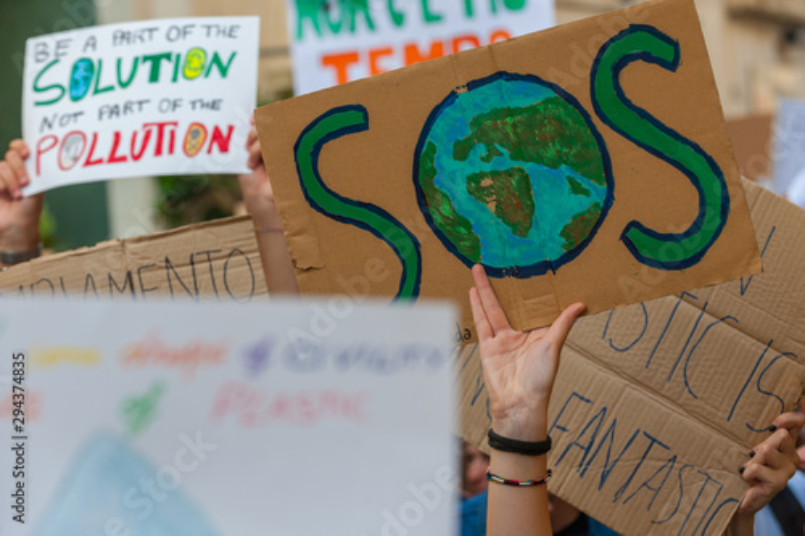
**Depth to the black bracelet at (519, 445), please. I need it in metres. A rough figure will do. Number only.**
1.61

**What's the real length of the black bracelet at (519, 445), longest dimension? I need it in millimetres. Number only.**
65

